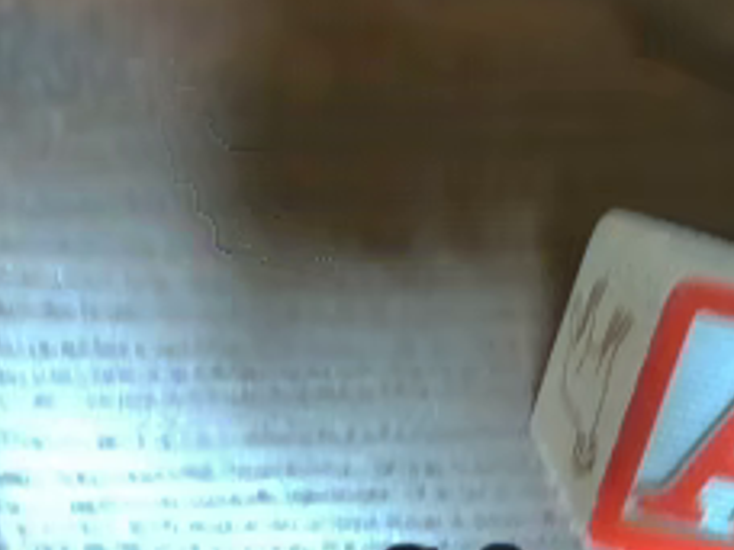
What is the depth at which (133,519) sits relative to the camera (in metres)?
0.134

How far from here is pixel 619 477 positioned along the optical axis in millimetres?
102

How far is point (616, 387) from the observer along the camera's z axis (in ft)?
0.340

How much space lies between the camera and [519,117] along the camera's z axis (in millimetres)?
122

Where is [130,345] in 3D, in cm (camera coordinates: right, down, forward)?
(-2.8, 0.8, 12.8)

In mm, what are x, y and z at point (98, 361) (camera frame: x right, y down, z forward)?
(-32, 10, 129)

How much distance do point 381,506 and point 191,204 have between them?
4.5 centimetres

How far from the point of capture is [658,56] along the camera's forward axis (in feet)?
0.397

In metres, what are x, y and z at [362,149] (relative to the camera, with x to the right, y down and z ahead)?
(0.000, -0.015, 0.123)

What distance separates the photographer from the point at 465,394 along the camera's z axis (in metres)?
0.131

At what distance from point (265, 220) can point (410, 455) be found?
0.035 metres

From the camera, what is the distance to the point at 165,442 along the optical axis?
13.2cm

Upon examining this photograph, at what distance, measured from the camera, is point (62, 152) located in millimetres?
122

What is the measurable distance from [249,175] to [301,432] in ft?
0.108

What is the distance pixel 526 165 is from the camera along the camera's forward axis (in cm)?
12.4

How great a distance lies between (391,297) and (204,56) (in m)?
0.036

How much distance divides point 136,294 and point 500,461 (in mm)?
50

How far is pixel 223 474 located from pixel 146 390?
0.014 m
